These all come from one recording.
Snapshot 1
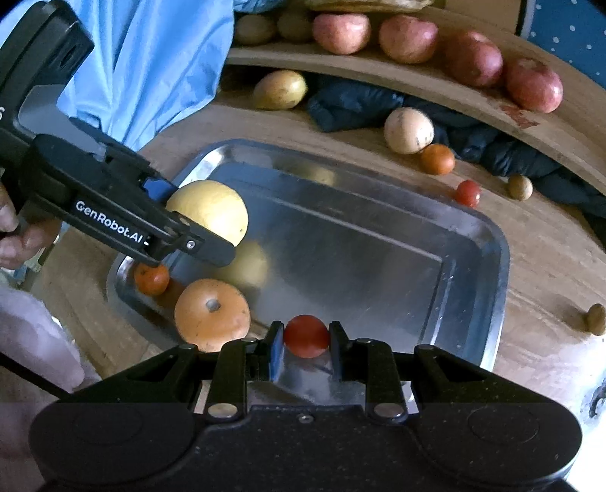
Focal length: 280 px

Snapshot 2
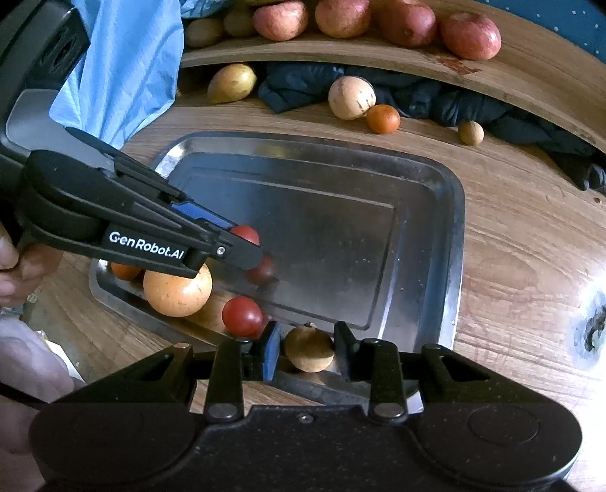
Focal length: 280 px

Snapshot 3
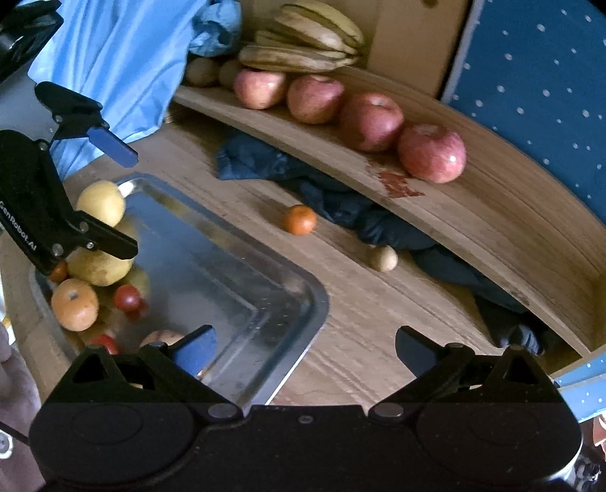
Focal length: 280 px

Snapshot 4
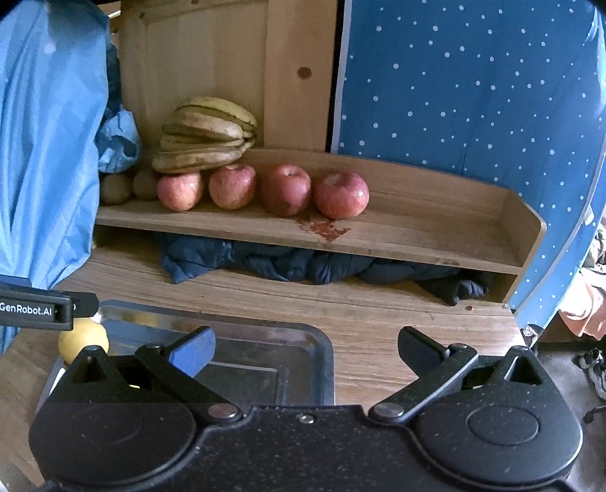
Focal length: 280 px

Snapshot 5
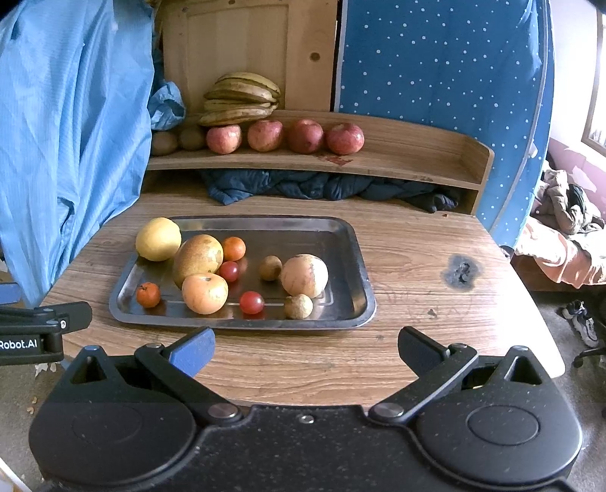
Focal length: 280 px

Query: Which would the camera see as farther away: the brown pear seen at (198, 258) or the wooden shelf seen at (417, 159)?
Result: the wooden shelf
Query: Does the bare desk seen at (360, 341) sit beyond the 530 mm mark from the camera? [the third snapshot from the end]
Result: no
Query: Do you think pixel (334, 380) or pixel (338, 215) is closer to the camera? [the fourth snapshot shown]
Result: Pixel (334, 380) is nearer.
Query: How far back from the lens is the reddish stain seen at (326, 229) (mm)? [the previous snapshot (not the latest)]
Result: That's 341 mm.
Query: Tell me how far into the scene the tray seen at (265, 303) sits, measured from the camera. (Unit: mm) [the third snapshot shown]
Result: Depth: 241 mm.
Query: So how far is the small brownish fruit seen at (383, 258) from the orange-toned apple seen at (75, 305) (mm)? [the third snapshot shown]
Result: The distance is about 279 mm.
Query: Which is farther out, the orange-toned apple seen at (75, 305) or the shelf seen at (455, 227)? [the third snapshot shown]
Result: It's the shelf.
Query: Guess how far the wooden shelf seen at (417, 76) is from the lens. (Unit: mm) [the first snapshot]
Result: That's 224 mm.
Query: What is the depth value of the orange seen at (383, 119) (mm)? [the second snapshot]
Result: Roughly 237 mm from the viewpoint.
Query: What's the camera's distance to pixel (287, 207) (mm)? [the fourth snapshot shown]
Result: Depth: 336 mm.
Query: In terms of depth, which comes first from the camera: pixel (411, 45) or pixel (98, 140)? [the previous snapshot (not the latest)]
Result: Looks like pixel (411, 45).
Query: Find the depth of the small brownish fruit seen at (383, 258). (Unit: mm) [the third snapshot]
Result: 257 mm.
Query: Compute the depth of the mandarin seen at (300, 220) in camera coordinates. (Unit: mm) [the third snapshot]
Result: Approximately 272 mm.
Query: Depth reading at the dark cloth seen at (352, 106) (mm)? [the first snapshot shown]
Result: I'd estimate 267 mm.
